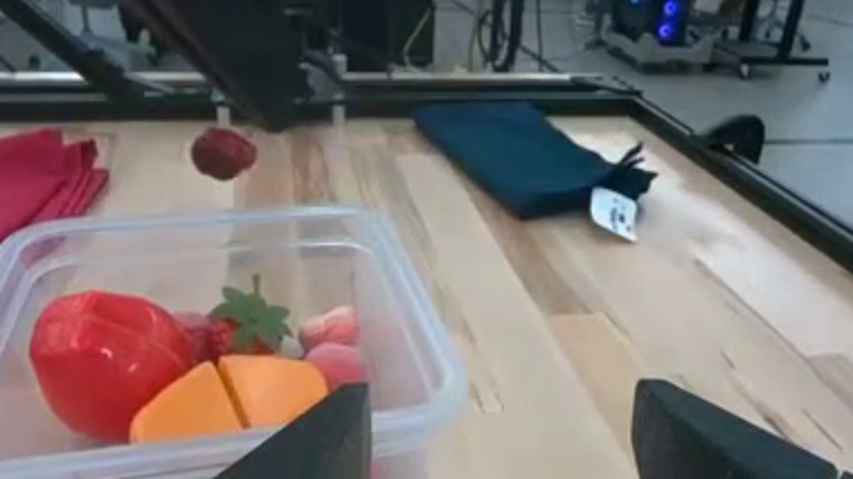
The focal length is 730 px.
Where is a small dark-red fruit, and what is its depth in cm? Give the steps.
Position in the image: (223, 151)
Opposite edges: (195, 139), (251, 167)
Size in pixels = sqrt((251 - 195)^2 + (167 - 139)^2) = 63 px
Actual size: about 2.3 cm
Distance from the camera = focal length * actual size / size in pixels = 730 * 2.3 / 63 = 26.7 cm
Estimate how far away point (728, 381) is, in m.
0.372
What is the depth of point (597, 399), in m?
0.355
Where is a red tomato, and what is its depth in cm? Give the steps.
Position in the image: (111, 356)
Opposite edges: (52, 410), (151, 302)
Size in pixels = sqrt((151 - 52)^2 + (410 - 302)^2) = 147 px
Actual size: about 5.7 cm
Distance from the camera = focal length * actual size / size in pixels = 730 * 5.7 / 147 = 28.3 cm
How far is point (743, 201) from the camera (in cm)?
58.5
